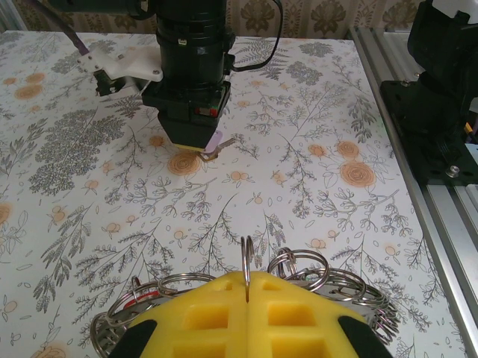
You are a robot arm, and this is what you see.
The lateral offset of the thin metal key at pixel (213, 156) from the gripper fingertips is 3.7 centimetres left.
The forward offset of the thin metal key at pixel (213, 156) from the gripper's fingertips along the gripper's axis is 26.2 centimetres.
